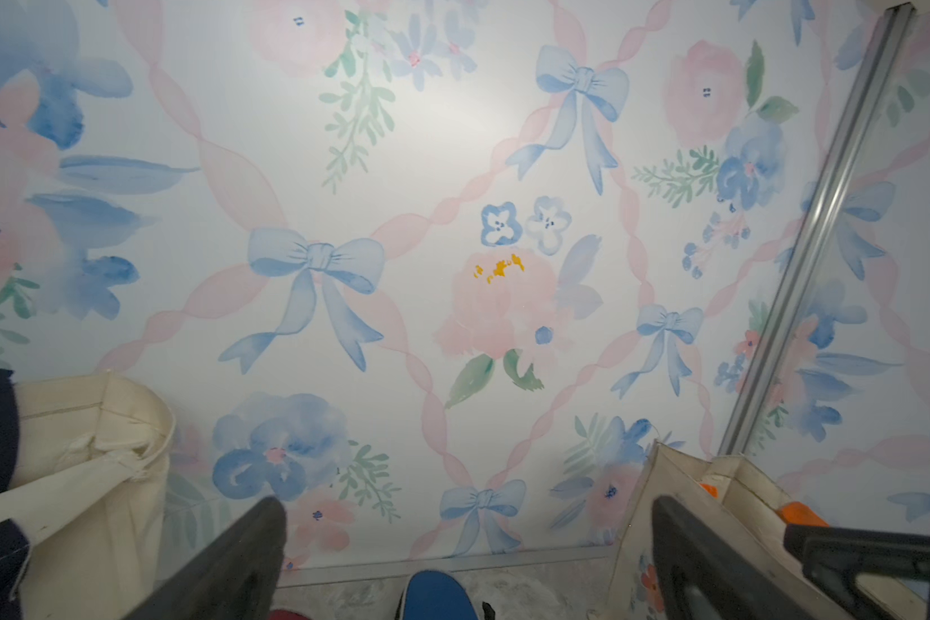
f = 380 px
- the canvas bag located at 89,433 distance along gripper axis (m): 0.18
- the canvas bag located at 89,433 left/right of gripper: left
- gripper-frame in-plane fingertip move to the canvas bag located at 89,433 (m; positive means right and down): (-0.33, 0.16)
